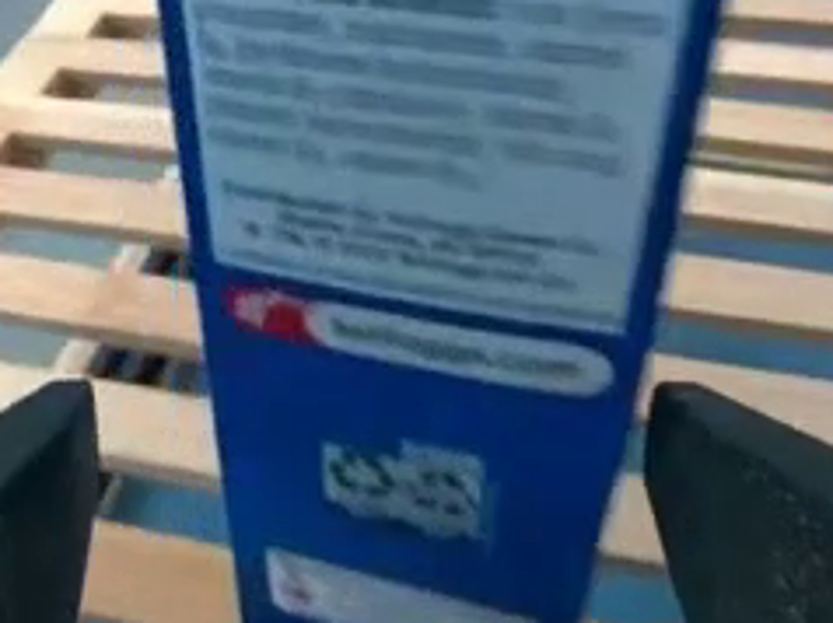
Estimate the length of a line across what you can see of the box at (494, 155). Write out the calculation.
True size ≈ 4.9 cm
Edge pixels: (180, 155), (687, 155)
Size in pixels = 687 − 180 = 507 px
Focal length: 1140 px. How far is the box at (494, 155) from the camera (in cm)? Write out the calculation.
Depth = focal length × true size / size in pixels = 1140 × 4.9 / 507 = 11.0 cm
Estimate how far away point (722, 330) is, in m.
0.199
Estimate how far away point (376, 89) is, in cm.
10.6
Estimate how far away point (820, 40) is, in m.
0.269
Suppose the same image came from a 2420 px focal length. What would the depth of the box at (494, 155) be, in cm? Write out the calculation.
Depth = focal length × true size / size in pixels = 2420 × 4.9 / 507 = 23.4 cm
